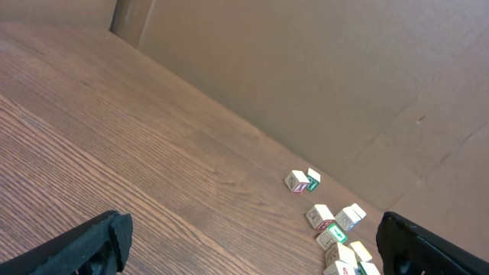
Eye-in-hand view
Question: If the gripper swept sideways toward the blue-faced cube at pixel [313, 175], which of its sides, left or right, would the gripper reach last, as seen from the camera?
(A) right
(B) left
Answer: (A)

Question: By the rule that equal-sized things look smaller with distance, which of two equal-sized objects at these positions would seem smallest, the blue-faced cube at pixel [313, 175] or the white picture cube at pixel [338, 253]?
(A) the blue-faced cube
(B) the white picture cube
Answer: (A)

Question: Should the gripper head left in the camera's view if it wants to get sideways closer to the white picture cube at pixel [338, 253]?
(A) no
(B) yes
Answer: (A)

